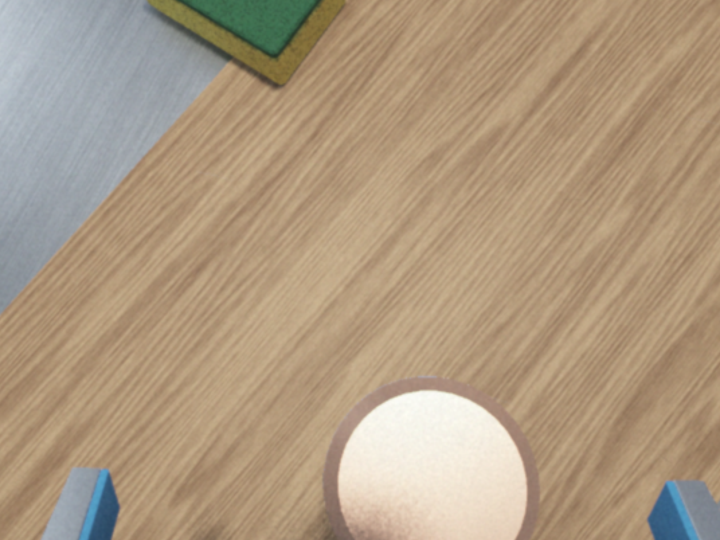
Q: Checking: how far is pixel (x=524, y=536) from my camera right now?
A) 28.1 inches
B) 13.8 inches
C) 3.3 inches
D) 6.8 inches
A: D
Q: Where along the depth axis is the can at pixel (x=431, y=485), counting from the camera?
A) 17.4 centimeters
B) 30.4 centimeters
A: A
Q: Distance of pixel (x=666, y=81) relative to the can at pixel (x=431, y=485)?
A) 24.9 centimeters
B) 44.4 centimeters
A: A
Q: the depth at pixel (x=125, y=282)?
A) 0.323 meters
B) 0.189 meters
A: A
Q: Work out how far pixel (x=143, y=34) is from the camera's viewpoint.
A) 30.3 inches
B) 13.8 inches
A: B
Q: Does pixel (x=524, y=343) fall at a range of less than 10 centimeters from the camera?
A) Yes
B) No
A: B
